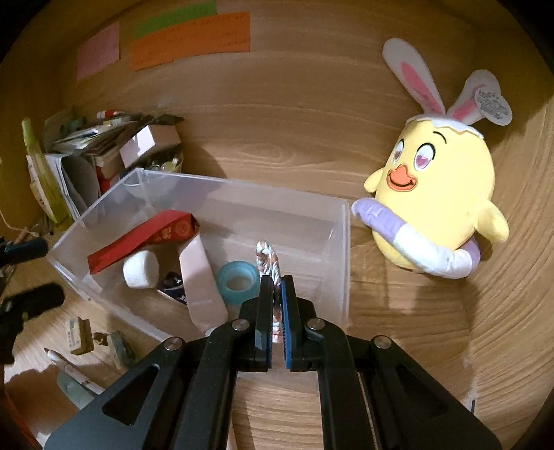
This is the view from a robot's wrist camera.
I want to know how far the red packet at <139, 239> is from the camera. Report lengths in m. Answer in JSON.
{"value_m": 0.186}

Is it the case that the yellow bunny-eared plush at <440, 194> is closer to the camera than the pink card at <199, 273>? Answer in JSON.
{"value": true}

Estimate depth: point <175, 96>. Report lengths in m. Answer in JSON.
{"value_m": 0.258}

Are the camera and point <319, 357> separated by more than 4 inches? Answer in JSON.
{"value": false}

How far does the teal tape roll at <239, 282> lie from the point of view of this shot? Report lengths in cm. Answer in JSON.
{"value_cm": 18.9}

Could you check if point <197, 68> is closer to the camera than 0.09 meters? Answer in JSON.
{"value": false}

